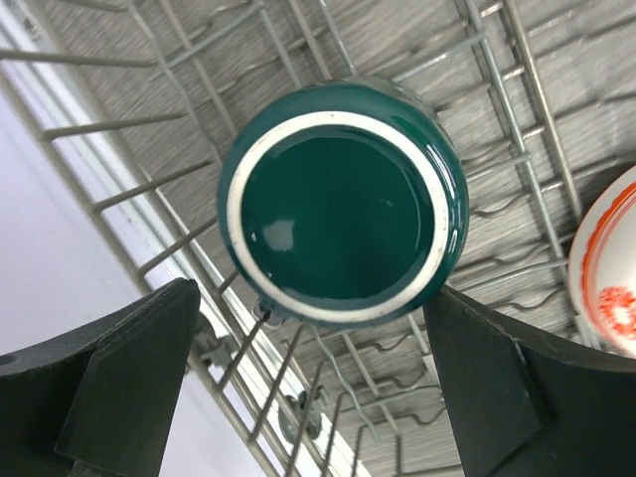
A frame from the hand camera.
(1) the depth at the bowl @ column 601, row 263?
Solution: 17.2 cm
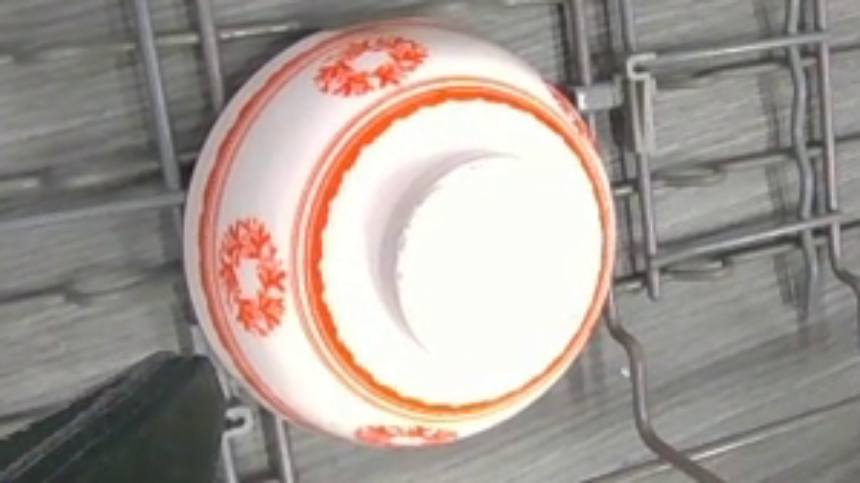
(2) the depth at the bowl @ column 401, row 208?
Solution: 24.5 cm
